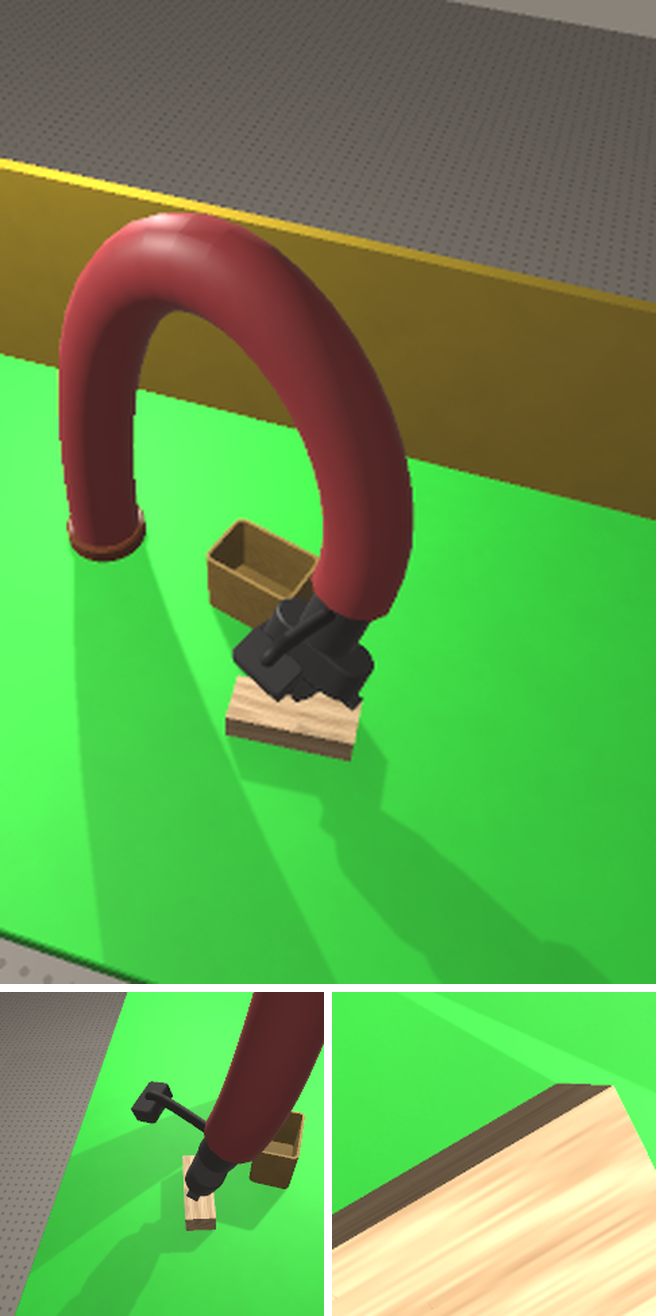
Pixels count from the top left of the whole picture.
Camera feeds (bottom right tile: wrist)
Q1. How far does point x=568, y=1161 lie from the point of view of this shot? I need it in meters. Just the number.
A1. 0.164

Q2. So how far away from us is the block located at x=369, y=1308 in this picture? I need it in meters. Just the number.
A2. 0.159

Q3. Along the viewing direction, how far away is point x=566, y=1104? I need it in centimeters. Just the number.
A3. 17.1

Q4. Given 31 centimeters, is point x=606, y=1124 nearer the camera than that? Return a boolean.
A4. True

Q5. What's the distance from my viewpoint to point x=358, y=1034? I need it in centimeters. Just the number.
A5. 19.2

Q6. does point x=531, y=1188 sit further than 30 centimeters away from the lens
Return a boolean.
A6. False

